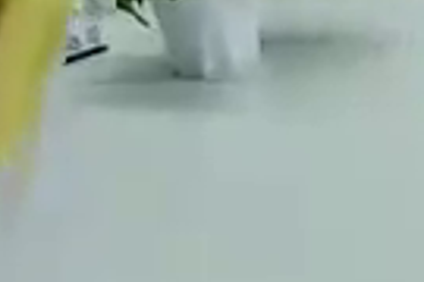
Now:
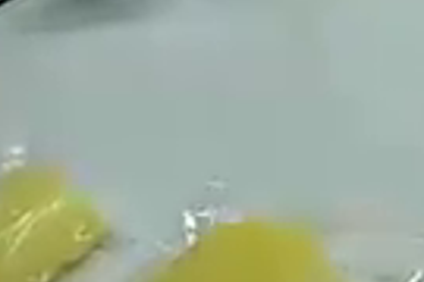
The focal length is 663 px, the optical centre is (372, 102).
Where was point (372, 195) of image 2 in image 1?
out of view
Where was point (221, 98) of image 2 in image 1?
[290, 225]
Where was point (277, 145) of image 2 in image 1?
out of view
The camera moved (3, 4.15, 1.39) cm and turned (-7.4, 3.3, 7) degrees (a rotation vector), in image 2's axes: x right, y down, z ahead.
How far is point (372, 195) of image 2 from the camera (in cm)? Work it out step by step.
Match in image 1: out of view, so can't triangulate
Estimated depth ~ 34.1 cm
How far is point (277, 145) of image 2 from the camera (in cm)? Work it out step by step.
Match in image 1: out of view, so can't triangulate
Estimated depth ~ 40.8 cm
